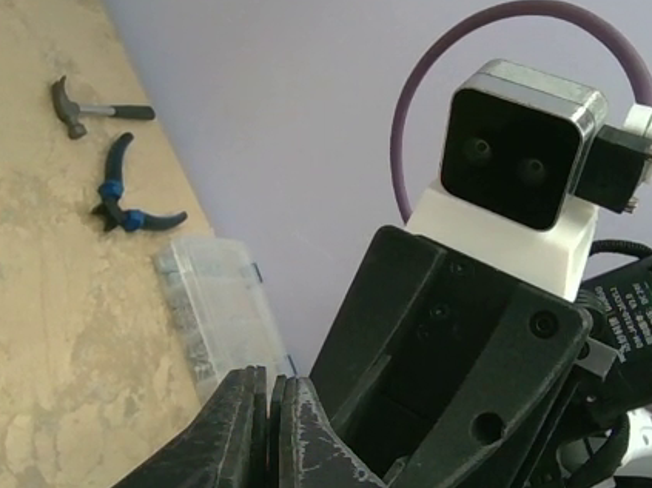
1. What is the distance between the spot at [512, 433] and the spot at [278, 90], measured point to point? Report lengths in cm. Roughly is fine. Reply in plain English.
The spot at [512, 433] and the spot at [278, 90] sit about 71 centimeters from each other.
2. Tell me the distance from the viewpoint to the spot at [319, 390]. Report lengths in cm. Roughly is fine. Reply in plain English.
The spot at [319, 390] lies at roughly 18 centimeters from the camera.
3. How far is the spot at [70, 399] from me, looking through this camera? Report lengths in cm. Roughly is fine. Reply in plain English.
In this image, the depth of the spot at [70, 399] is roughly 52 centimeters.
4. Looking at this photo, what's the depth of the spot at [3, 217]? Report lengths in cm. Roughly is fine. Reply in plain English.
The depth of the spot at [3, 217] is 54 centimeters.
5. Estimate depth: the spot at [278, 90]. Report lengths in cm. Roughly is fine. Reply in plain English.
The distance between the lens and the spot at [278, 90] is 83 centimeters.
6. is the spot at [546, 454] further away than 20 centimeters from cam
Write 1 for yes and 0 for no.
1
